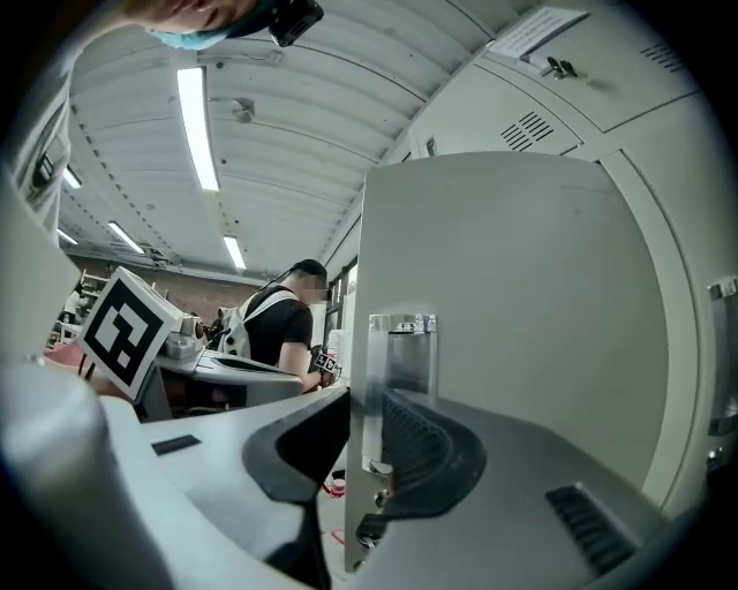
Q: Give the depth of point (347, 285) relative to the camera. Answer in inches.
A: 118.2
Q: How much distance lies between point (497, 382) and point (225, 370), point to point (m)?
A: 0.202
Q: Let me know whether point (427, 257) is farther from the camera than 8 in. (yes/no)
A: no
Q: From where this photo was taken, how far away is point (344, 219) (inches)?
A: 85.7
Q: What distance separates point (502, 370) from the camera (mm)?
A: 85
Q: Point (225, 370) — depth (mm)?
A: 118
